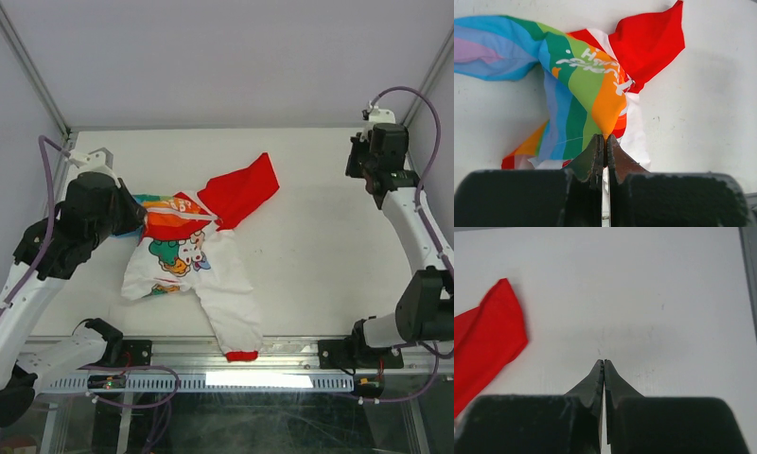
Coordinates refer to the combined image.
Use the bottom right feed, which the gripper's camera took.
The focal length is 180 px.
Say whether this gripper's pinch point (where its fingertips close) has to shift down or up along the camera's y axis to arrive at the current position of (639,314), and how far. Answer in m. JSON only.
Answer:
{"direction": "up", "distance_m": 0.070}

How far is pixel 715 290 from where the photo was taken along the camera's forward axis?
354mm

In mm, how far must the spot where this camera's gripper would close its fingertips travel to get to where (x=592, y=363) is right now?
201

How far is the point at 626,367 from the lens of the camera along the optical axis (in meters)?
0.342

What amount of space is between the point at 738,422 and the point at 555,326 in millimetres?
374

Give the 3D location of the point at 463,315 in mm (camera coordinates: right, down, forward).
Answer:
(-276, -51, 352)

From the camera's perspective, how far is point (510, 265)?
0.390 metres

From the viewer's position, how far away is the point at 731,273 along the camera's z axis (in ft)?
1.172

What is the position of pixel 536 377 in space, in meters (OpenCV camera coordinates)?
(-0.133, 0.069, 0.350)

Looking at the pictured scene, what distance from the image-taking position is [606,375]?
4.19 inches

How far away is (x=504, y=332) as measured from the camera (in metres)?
0.340

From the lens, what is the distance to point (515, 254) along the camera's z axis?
393 mm

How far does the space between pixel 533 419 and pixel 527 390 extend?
35.4cm

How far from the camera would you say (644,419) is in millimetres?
32

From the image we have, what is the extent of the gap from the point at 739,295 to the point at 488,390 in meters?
0.516

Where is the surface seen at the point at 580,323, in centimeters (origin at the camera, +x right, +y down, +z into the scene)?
(-5.0, -3.5, 36.0)

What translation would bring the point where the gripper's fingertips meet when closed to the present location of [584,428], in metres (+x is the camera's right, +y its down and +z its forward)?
(-0.004, 0.002, -0.107)

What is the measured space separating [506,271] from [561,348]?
8.22 inches

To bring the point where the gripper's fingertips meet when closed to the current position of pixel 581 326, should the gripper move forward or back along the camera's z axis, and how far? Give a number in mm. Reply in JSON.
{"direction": "forward", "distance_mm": 210}

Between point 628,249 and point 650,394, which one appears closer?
point 650,394

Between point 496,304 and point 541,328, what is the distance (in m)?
0.094

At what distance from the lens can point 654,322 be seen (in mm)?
352

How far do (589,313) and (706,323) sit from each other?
22.5cm
